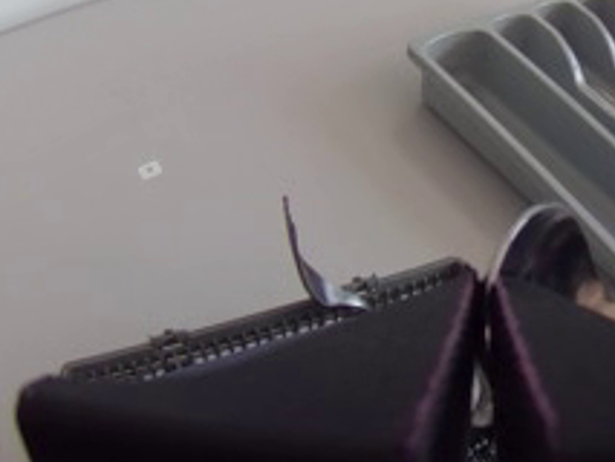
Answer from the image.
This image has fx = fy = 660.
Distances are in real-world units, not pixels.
| straight-line distance the spot at pixel (x=67, y=111) to the spot at pixel (x=506, y=44) | 41 cm |
| the spot at pixel (x=474, y=59) observed depth | 59 cm |
| the spot at pixel (x=67, y=111) range from camera | 57 cm |
| depth reading for the spot at pixel (x=599, y=145) | 51 cm |
| the spot at pixel (x=47, y=15) distance from viewpoint | 66 cm |
